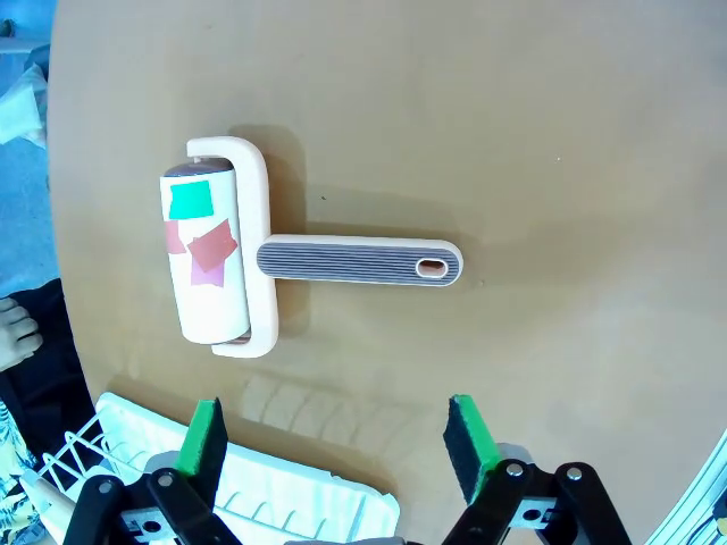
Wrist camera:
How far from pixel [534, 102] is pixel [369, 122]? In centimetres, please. 8.5
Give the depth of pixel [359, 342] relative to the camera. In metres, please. 0.265
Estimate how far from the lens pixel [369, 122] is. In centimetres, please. 20.5
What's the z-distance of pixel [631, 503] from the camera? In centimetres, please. 25.5
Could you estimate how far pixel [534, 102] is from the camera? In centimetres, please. 17.5
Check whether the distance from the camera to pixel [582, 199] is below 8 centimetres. No.
